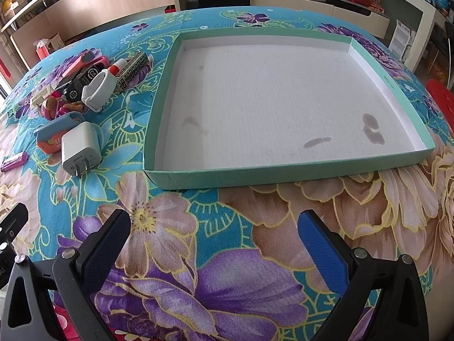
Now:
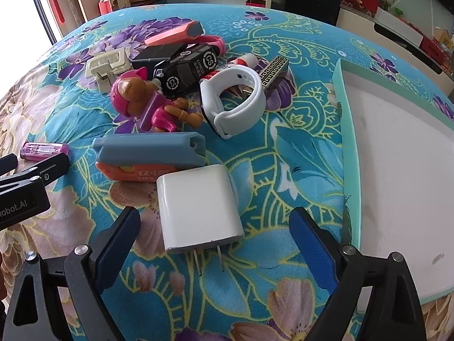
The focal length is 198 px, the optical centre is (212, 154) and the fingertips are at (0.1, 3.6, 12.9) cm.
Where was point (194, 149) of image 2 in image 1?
[72, 118]
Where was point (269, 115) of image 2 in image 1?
[128, 91]
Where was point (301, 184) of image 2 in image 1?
[138, 119]
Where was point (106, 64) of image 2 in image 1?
[40, 97]
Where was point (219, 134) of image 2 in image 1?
[94, 111]
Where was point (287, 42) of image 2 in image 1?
[156, 39]
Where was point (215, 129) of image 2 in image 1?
[91, 109]
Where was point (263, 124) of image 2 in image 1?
[122, 97]
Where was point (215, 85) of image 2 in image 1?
[91, 87]
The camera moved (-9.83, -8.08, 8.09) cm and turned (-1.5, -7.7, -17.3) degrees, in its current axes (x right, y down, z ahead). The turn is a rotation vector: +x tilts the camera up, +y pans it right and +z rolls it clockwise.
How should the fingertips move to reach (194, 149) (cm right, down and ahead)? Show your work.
Same point in image 1: (72, 118)
Lens distortion: too large to triangulate
Depth by eye ~ 11.0 cm
Right of the camera = (x - centre x) * depth / focal length = (194 - 212) * 11.0 / 198 = -1.0 cm
Down from the camera = (y - centre y) * depth / focal length = (149 - 154) * 11.0 / 198 = -0.3 cm
Offset = (right, down, depth) - fingertips = (-1.0, -0.3, 11.0) - (0.1, 3.6, 12.9) = (-1.1, -3.9, -1.9) cm
If I closed now, would that point be between the fingertips? no
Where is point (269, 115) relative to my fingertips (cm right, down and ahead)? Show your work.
Same point in image 1: (128, 91)
Lens distortion: too large to triangulate
Depth by eye ~ 16.4 cm
Right of the camera ~ 4.9 cm
Down from the camera ~ -3.4 cm
Offset = (right, down, depth) - fingertips = (4.9, -3.4, 16.4) - (0.1, 3.6, 12.9) = (4.8, -7.0, 3.5) cm
If I closed now, would that point be between the fingertips? no
